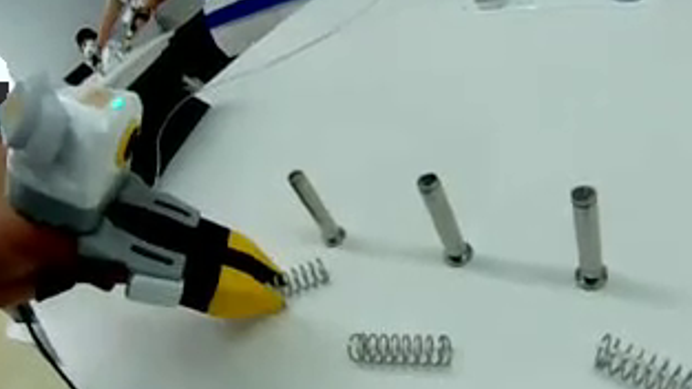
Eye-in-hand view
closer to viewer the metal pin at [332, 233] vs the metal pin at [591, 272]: metal pin at [591, 272]
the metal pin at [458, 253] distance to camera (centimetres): 25.6
